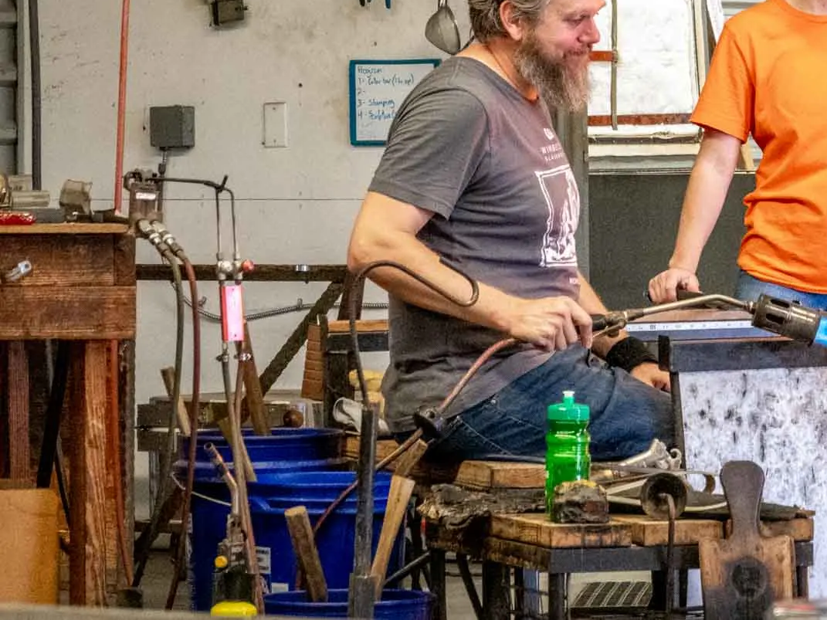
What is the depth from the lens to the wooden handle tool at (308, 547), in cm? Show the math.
Edge pixels: (295, 506), (319, 601)
Real span across the view ≈ 18.1 cm
Apparent span = √((319 - 295)² + (601 - 506)²) = 98 px
Focal length ≈ 3790 px
Distance = focal length × real span / apparent span = 3790 × 18.1 / 98 = 700.0 cm
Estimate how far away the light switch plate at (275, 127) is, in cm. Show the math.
Edge pixels: (275, 101), (275, 148)
Real span across the view ≈ 16.8 cm
Apparent span = 148 - 101 = 47 px
Distance = focal length × real span / apparent span = 3790 × 16.8 / 47 = 1354.7 cm
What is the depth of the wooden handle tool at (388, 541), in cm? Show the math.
Edge pixels: (406, 476), (375, 591)
Real span across the view ≈ 21.2 cm
Apparent span = √((406 - 375)² + (591 - 476)²) = 119 px
Distance = focal length × real span / apparent span = 3790 × 21.2 / 119 = 675.2 cm
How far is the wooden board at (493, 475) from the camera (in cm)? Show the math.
Edge pixels: (454, 475), (545, 475)
Real span across the view ≈ 16.6 cm
Apparent span = 545 - 454 = 91 px
Distance = focal length × real span / apparent span = 3790 × 16.6 / 91 = 691.4 cm
